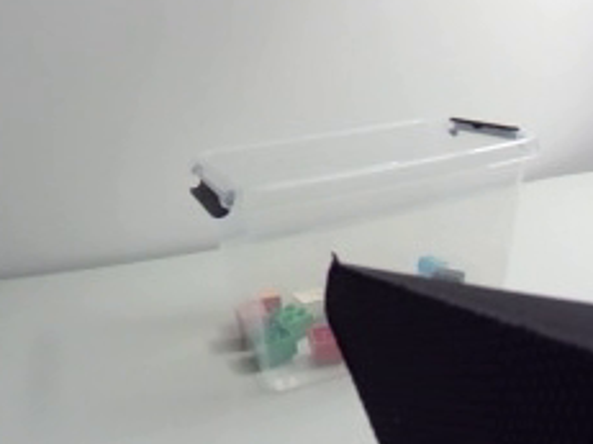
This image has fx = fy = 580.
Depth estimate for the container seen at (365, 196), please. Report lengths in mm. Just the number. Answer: 422
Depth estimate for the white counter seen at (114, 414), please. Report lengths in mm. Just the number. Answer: 439
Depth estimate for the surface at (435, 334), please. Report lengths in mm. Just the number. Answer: 80
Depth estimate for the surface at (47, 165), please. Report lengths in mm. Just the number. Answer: 729
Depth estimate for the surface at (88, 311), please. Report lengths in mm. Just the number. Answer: 634
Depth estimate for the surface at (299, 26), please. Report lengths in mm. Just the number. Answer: 806
